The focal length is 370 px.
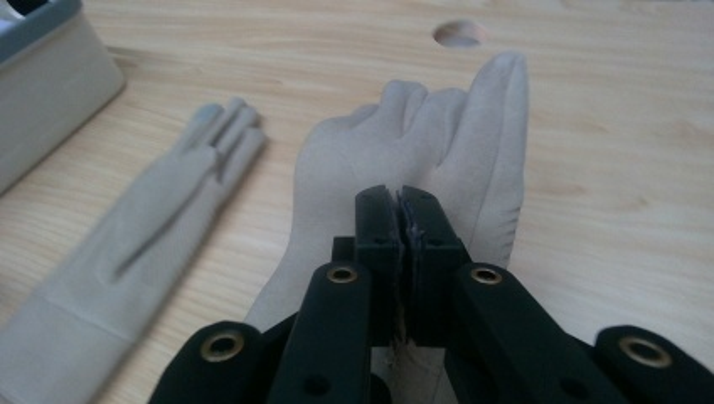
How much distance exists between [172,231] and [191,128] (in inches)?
3.39

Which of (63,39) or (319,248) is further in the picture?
(63,39)

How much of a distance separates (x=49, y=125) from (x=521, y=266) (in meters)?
0.38

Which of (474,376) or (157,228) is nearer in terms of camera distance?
(474,376)

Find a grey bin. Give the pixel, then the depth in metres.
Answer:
(42, 76), 0.289 metres

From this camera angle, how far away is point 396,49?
342mm

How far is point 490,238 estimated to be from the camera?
0.436ft

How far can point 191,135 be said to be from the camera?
27.6 cm

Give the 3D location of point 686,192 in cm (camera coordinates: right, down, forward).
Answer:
(19.5, -0.5, 21.5)

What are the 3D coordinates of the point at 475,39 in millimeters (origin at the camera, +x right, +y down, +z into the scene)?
(110, -150, 337)

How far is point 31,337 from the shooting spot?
21.2 centimetres

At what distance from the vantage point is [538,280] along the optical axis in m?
0.20

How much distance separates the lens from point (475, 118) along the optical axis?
0.17 m

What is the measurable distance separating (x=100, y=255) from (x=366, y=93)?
0.23 metres

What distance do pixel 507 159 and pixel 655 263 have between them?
11.5cm

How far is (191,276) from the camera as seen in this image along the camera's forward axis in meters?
0.22

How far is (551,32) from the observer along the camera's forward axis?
12.90 inches

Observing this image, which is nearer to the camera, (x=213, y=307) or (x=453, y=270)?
(x=453, y=270)
